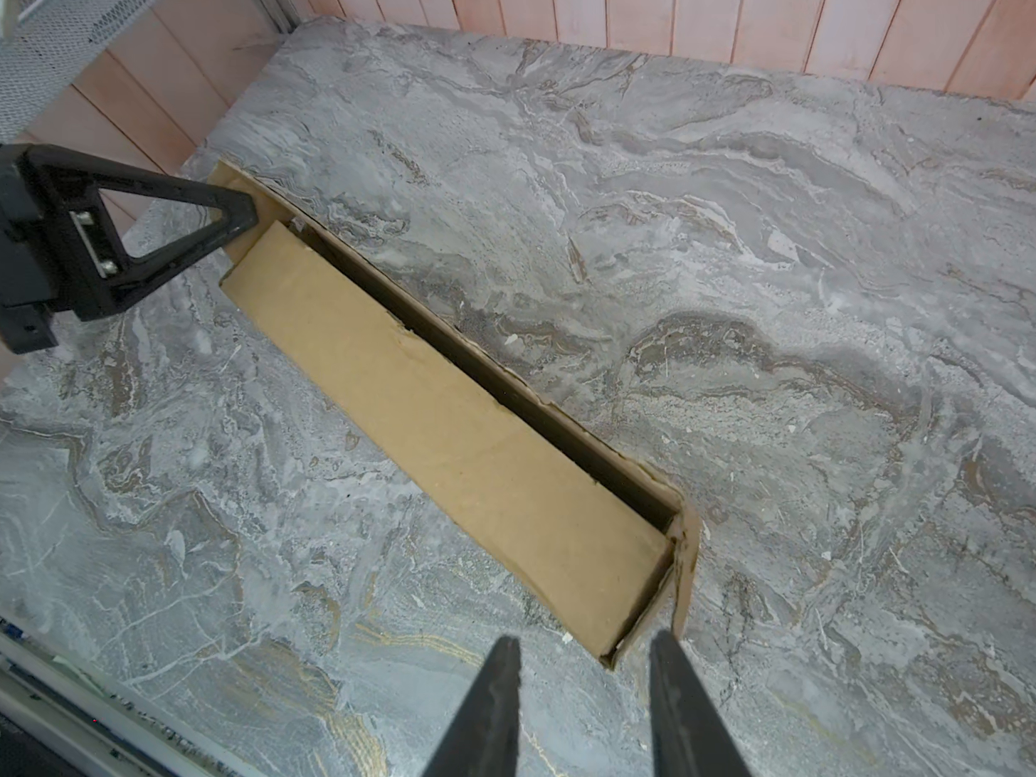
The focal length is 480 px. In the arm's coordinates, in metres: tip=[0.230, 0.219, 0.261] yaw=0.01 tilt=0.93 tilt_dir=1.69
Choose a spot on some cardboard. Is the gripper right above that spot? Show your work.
Cardboard: at (581, 521)
Going straight down, the gripper lands at: (612, 647)
Gap right in the picture ≈ -0.010 m
Gap up in the picture ≈ 0.040 m
Picture right, in the arm's axes = (cos(yaw), sin(yaw)) = (cos(0.01), sin(0.01)) = (1.000, 0.010)
Picture up, in the arm's axes = (-sin(yaw), cos(yaw)) = (-0.010, 1.000)
Move = gap right * picture right + gap up * picture up = -0.010 * (1.000, 0.010) + 0.040 * (-0.010, 1.000) = (-0.010, 0.040) m
New position = tip + move = (0.230, 0.219) + (-0.010, 0.040) = (0.220, 0.259) m
Length of the move = sqrt((-0.010)^2 + 0.040^2) = 0.041 m
Lined up (within 0.02 m)? 0.041 >= 0.02, so no
